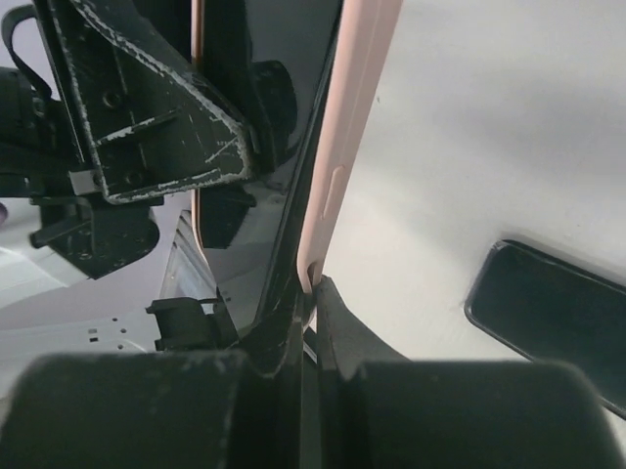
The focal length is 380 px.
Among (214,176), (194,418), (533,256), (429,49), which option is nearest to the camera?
(194,418)

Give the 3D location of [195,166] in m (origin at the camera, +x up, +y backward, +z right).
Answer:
(0.025, -0.132, -0.041)

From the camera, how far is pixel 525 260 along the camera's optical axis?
0.935 feet

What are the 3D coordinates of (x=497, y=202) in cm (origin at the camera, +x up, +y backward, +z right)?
(3.0, -31.0, 15.0)

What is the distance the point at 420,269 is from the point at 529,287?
0.099 m

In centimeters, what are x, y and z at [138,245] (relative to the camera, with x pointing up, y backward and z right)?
(-0.4, -28.0, -13.0)

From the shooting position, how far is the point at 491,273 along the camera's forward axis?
30.4cm

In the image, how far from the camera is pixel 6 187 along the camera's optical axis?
0.715ft

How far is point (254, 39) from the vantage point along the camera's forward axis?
0.132 m

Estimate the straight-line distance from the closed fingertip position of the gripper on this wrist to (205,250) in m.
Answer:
0.065

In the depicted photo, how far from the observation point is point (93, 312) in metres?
0.745

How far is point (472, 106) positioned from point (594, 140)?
0.098m

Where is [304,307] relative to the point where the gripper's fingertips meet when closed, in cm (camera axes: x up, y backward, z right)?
(-0.4, 2.7, -0.2)

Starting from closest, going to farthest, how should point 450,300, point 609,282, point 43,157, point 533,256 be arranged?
1. point 43,157
2. point 609,282
3. point 533,256
4. point 450,300

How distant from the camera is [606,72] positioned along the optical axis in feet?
0.850

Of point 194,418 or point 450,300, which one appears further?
point 450,300

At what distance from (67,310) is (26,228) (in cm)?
56.0

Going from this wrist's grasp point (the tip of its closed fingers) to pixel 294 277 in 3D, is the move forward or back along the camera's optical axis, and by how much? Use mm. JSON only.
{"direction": "back", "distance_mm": 21}

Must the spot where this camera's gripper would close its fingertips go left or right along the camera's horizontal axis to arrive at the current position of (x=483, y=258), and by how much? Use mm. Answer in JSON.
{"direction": "right", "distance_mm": 142}

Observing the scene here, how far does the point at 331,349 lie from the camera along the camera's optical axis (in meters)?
0.079

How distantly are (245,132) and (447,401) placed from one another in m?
0.097

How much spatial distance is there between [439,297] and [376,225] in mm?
101

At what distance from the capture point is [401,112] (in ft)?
1.254

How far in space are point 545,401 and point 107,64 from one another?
0.171 metres

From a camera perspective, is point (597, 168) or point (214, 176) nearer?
point (214, 176)

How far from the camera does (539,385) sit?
3.2 cm
